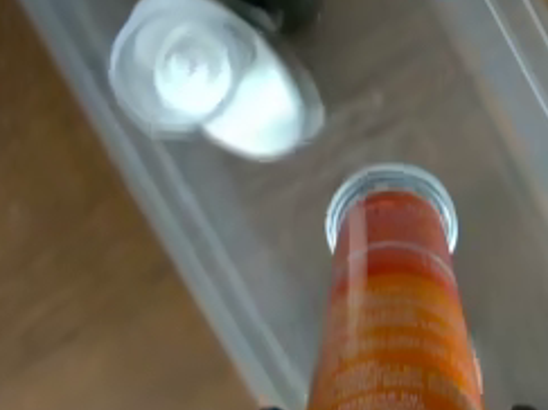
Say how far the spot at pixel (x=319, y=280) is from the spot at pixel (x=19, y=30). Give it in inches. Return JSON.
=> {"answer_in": 6.5}
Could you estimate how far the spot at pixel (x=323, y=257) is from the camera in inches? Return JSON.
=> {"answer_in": 12.8}
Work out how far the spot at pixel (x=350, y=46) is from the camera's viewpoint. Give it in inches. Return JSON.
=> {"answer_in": 12.3}
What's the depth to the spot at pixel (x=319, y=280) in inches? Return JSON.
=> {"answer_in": 12.8}
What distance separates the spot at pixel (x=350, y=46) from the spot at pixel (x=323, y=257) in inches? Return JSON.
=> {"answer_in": 3.7}
